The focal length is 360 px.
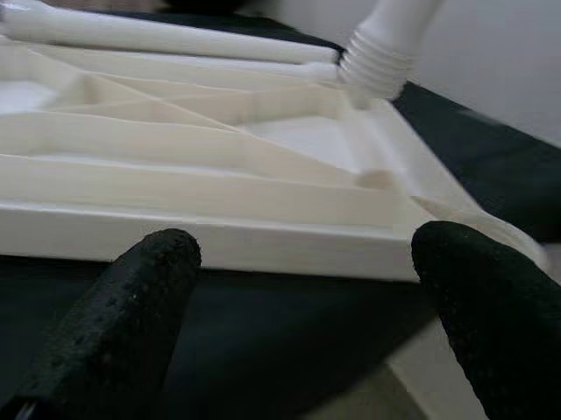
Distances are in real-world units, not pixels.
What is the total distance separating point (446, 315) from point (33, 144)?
29.6 cm

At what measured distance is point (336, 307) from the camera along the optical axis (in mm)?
201

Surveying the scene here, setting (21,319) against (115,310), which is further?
(21,319)

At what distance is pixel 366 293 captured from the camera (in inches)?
8.29

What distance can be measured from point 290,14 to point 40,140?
734 mm

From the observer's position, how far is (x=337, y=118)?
392 millimetres

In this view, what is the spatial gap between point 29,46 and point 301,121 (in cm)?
30.7

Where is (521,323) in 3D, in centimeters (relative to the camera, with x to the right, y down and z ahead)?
(4.2, 2.0, 6.2)

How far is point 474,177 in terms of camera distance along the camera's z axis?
326 millimetres

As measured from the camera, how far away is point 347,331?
0.665 ft

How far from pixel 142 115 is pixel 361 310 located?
0.782 ft

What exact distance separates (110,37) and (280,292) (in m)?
0.383

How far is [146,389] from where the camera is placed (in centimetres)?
6.7

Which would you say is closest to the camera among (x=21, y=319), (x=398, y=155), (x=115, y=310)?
(x=115, y=310)

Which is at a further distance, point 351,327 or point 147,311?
point 351,327

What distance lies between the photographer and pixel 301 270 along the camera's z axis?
20.5cm

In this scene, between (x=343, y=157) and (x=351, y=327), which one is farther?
(x=343, y=157)

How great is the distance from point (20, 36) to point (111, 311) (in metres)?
0.465

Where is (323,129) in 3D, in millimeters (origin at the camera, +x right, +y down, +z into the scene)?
(42, -83, 367)

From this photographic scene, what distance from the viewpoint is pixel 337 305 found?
202 millimetres

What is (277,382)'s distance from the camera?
18.8 cm

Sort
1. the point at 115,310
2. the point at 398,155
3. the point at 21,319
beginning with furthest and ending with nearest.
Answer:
1. the point at 398,155
2. the point at 21,319
3. the point at 115,310

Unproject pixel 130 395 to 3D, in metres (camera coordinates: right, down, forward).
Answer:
(-0.027, 0.032, 0.062)
